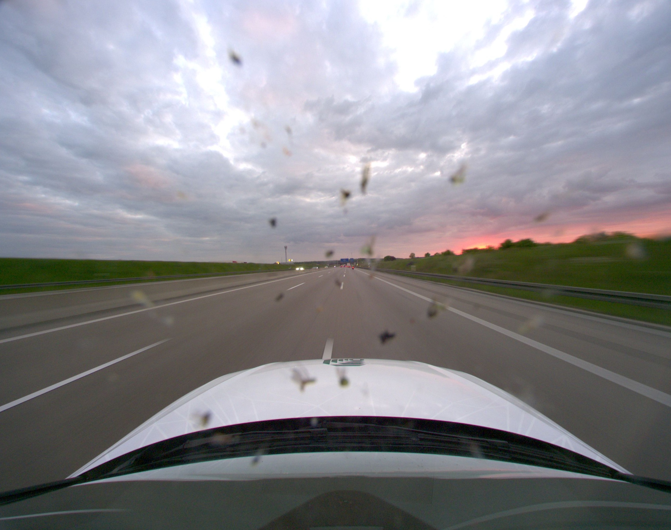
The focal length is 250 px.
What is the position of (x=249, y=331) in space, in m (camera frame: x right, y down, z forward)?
(-2.09, 1.56, 5.79)

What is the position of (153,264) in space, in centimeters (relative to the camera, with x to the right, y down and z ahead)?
(-3235, 10, 4347)

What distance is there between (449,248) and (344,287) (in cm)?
5851

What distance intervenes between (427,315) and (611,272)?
8.09m

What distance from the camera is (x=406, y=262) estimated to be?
45.6 m

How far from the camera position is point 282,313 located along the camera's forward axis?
7.89 meters

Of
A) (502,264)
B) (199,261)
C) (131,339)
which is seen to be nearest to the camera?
(131,339)

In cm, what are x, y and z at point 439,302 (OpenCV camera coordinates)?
(379, 147, 960)

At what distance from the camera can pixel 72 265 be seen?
3030cm

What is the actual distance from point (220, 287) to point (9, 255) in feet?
89.7

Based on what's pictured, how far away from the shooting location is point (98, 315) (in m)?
8.21

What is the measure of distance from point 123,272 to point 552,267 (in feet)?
154

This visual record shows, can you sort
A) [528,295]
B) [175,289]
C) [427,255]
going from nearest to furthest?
[528,295] → [175,289] → [427,255]

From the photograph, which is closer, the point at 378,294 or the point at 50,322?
the point at 50,322

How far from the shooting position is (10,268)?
24464mm

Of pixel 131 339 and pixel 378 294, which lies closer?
pixel 131 339

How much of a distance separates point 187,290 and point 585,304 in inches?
679

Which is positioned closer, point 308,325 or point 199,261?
point 308,325

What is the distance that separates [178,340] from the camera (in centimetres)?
520

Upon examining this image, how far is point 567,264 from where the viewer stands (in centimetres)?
1161

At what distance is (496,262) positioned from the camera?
17.6 m

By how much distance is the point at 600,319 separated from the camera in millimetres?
6365

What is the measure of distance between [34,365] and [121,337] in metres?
1.52
